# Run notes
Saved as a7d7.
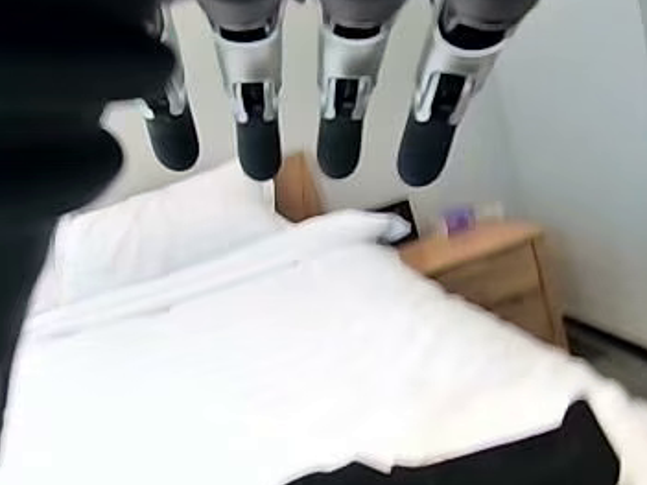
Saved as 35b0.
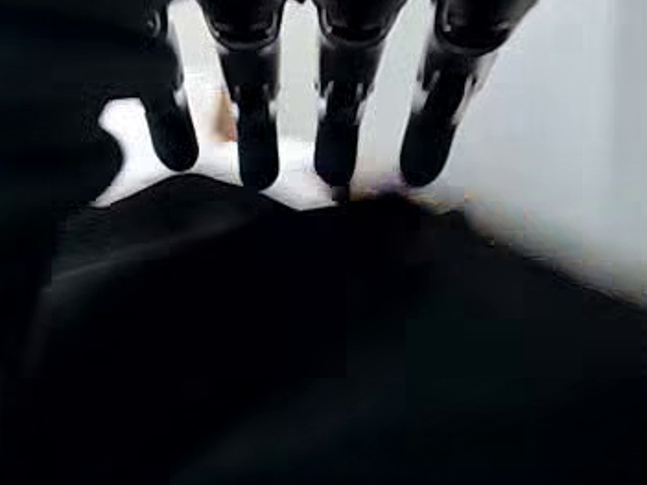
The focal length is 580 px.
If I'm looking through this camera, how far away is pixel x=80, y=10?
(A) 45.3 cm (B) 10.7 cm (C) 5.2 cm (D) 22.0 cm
C

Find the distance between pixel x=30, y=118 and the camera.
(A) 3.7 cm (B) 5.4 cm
B

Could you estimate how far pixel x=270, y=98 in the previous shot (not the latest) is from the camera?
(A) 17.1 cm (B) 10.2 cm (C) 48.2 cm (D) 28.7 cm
A

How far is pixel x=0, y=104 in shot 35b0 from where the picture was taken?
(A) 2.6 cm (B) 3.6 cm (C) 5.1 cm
C

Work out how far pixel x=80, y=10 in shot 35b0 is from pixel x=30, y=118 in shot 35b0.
1.1 cm

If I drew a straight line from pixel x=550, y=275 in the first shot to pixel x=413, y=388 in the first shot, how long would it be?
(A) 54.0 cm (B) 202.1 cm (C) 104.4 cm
C

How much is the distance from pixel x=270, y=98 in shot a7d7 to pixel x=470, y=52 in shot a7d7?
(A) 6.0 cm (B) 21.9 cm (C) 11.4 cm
A

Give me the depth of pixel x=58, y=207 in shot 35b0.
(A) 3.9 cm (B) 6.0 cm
B

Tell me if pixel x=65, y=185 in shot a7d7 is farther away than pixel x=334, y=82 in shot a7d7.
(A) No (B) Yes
A

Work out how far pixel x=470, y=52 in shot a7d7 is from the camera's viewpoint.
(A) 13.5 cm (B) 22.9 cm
A

